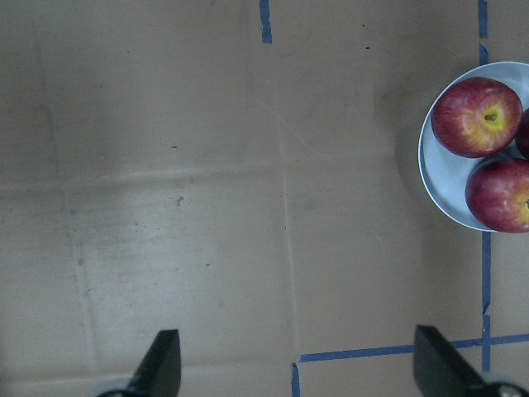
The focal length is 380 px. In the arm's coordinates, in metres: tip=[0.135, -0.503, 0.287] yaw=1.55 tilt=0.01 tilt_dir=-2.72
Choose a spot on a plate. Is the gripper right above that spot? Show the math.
Plate: pixel (445, 171)
Where the gripper would land: (279, 229)
Gap right in the picture ≈ 0.188 m
Gap up in the picture ≈ 0.064 m
Picture right, in the arm's axes = (cos(yaw), sin(yaw)) = (cos(1.55), sin(1.55)) = (0.021, 1.000)
Picture up, in the arm's axes = (-sin(yaw), cos(yaw)) = (-1.000, 0.021)
Move = gap right × picture right + gap up × picture up = 0.188 × (0.021, 1.000) + 0.064 × (-1.000, 0.021) = (-0.060, 0.189) m
Target = tip + move = (0.135, -0.503) + (-0.060, 0.189) = (0.075, -0.314) m
Distance to move = √((-0.060)² + 0.189²) = 0.198 m
Lined up (within 0.02 m)? 0.198 ≥ 0.02, so no
